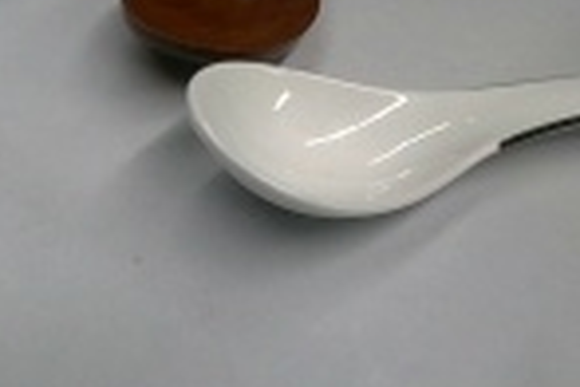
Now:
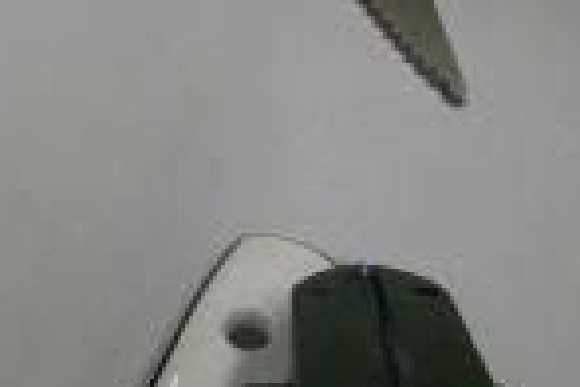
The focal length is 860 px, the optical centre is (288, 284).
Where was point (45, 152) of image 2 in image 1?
out of view
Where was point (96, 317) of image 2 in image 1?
[460, 10]
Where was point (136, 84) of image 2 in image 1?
out of view
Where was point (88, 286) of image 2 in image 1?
out of view
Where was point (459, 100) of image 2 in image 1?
out of view
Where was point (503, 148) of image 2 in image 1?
out of view
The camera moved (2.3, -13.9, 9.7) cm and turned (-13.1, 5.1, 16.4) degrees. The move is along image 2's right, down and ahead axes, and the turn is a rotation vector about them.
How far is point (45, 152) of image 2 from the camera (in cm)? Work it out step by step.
Same point in image 1: out of view, so can't triangulate
Depth by eye ≈ 12.9 cm
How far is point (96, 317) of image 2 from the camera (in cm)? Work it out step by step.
Same point in image 1: (460, 10)
Lens distortion: small
Corrected for the turn = (460, 10) rotated by (13.1, -5.1, -16.4) degrees = (275, -253)
Shift in y = -253 − 317 = -570 px
Pixels from centre = -253 − 284 = -537 px
Depth = (focal length × move down − pixels from centre × move ahead) / shift = (860 × (-13.9) − (-537) × 9.7) / (-570) = (-11954 − (-5208.9)) / (-570) = -6745.1 / (-570) = 11.8 cm
